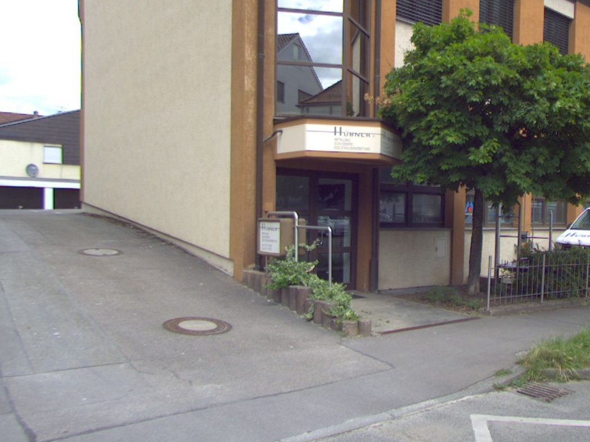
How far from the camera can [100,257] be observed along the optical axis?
10.0 m

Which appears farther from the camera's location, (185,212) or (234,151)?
(185,212)

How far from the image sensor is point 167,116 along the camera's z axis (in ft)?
39.2

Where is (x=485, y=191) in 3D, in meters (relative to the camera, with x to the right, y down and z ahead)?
(2.82, -0.42, 7.99)

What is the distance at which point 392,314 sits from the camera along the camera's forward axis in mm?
8061

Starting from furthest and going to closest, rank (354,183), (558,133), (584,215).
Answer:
(584,215), (354,183), (558,133)

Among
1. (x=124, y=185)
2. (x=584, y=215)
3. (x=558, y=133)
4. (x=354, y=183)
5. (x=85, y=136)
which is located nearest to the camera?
(x=558, y=133)

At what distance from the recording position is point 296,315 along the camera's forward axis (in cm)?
751

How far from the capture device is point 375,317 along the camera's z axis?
25.9 feet

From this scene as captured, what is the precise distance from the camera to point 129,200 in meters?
14.2

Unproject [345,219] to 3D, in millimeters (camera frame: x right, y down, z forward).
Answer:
(1000, -22, 10905)

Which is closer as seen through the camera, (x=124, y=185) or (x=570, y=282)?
(x=570, y=282)

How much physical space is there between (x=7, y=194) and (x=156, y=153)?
26058 mm

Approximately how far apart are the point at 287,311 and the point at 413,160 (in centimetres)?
299

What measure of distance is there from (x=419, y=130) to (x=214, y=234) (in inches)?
160

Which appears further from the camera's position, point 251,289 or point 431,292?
point 431,292

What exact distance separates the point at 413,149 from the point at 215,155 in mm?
3468

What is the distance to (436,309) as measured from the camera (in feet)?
28.0

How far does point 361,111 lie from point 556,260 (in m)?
4.39

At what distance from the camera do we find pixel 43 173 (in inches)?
1595

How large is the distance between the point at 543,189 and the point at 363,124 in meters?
2.90

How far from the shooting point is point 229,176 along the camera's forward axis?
955 centimetres

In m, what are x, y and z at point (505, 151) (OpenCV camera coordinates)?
(3.10, -0.99, 7.92)
